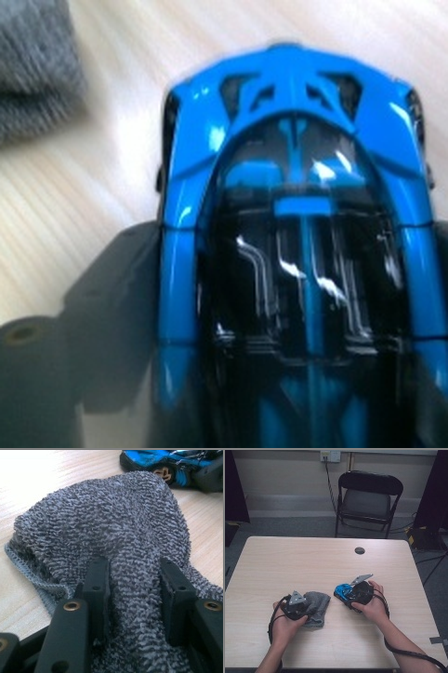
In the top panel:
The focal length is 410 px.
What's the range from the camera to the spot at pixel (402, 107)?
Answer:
Somewhere near 8.7 centimeters.
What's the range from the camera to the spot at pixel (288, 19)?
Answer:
Somewhere near 14.6 centimeters.
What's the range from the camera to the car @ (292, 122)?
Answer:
Somewhere near 8.9 centimeters.
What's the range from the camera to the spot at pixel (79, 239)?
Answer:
Somewhere near 12.0 centimeters.
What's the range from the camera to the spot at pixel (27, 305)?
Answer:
Somewhere near 11.4 centimeters.
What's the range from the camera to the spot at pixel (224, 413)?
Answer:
Somewhere near 7.8 centimeters.
